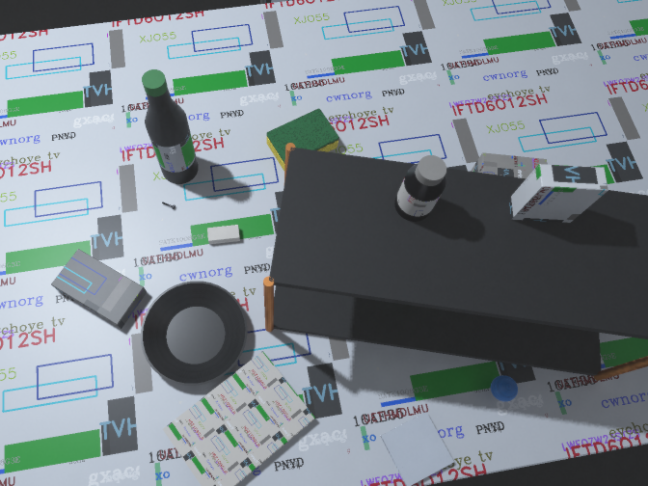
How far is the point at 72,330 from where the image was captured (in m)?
0.825

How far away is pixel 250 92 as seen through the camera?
1005mm

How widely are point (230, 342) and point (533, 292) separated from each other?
16.23 inches

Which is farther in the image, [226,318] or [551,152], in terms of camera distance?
[551,152]

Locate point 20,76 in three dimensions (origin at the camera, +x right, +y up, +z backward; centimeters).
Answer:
(-53.2, 29.2, -98.0)

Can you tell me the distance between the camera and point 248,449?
0.773 metres

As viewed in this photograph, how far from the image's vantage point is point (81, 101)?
0.971m

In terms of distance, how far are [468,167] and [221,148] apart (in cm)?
41.3

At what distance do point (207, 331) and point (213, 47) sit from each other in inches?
20.57

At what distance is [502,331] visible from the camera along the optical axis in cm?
86.9

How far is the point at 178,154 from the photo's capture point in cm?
84.8

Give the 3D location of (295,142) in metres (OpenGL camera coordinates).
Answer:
(-0.047, 0.164, -0.938)

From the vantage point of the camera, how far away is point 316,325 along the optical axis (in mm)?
847

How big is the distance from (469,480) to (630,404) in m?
0.676

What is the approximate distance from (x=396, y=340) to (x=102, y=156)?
21.96 inches

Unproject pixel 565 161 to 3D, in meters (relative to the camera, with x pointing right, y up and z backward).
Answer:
(0.403, 0.137, -1.002)

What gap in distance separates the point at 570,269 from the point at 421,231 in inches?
6.79

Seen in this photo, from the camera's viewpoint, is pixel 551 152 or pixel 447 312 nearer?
pixel 447 312

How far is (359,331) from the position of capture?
0.850 m

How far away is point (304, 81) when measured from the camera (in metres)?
1.022
